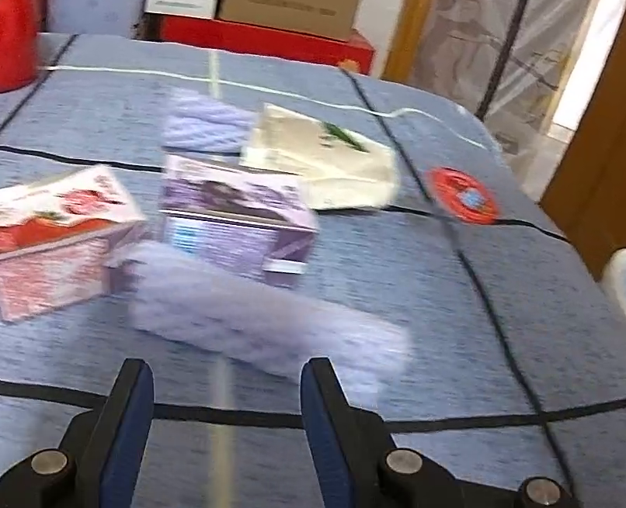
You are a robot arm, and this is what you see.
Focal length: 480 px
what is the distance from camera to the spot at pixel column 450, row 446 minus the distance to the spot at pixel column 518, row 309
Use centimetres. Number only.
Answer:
-9.1
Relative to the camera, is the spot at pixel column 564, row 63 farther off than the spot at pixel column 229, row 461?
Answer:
yes
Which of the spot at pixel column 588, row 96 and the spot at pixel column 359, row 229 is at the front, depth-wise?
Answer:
spot at pixel column 359, row 229
